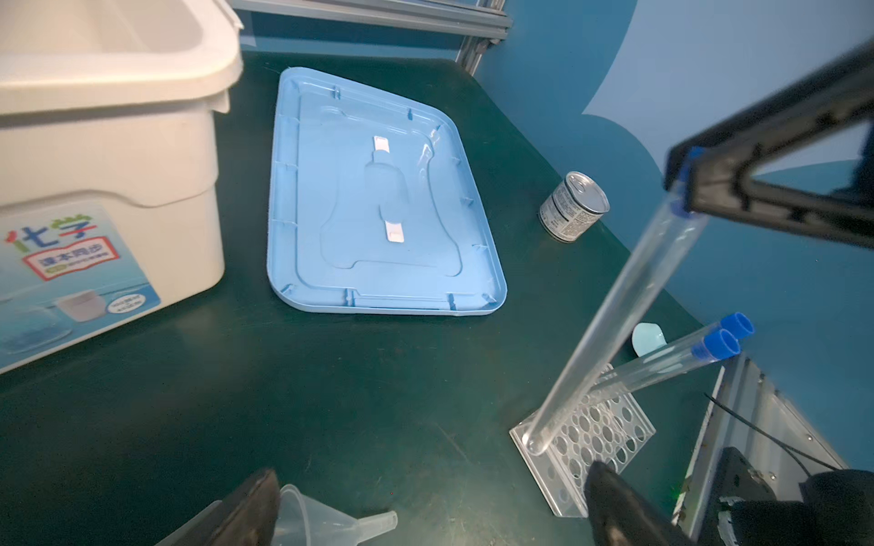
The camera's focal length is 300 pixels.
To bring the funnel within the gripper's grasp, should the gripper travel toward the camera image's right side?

no

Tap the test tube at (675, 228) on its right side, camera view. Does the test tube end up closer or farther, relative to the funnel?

closer

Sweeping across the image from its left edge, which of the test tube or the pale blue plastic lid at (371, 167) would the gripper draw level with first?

the pale blue plastic lid

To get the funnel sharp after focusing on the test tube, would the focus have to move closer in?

no

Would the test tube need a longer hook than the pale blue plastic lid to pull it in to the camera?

no

